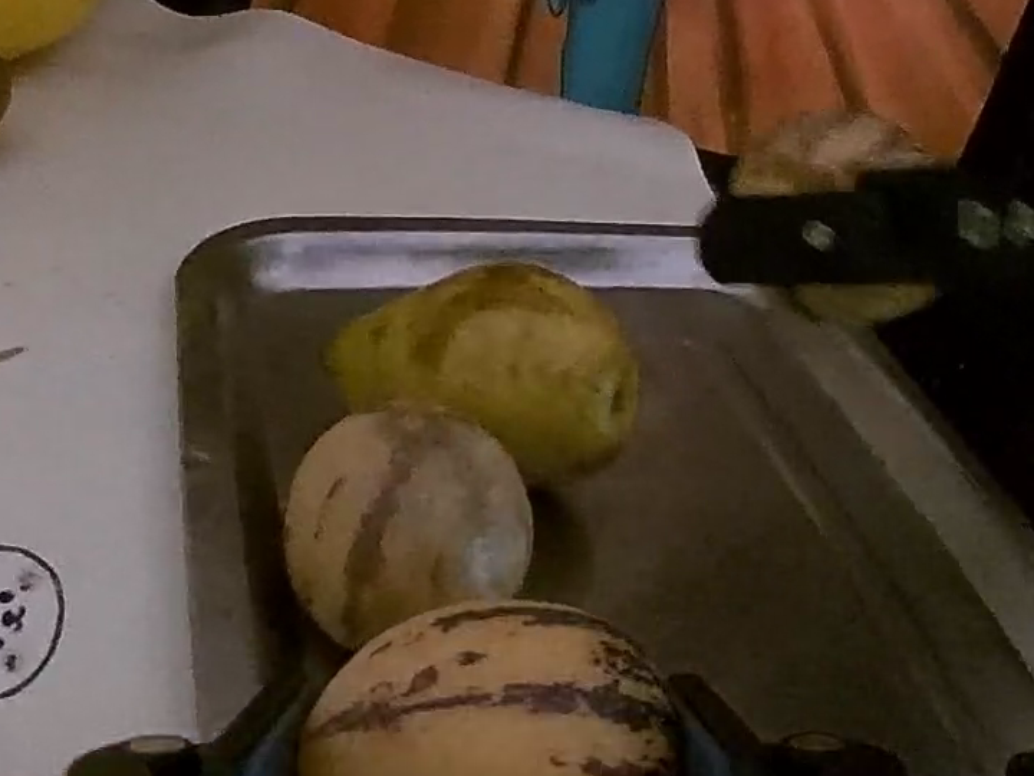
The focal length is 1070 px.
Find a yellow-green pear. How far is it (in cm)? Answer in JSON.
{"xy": [497, 364], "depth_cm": 21.6}
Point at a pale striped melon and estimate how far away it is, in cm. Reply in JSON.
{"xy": [486, 769], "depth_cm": 11.8}
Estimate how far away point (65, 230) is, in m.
0.31
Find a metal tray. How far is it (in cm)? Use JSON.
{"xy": [835, 536], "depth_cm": 25.9}
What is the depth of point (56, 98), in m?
0.39
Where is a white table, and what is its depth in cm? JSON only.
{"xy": [72, 249], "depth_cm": 30.0}
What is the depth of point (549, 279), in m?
0.23
